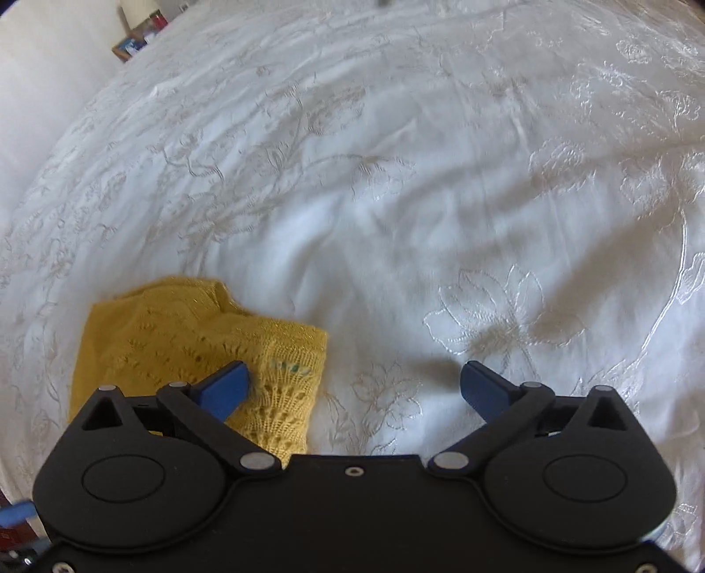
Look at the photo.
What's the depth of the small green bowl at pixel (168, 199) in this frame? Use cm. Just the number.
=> not in the image
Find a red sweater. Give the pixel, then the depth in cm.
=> can't see any red sweater
how far away is the surface at (277, 148) from the camera in this shot
Use cm. Just the number.
=> 25.2
Can you see the sweater? Yes or no?
=> yes
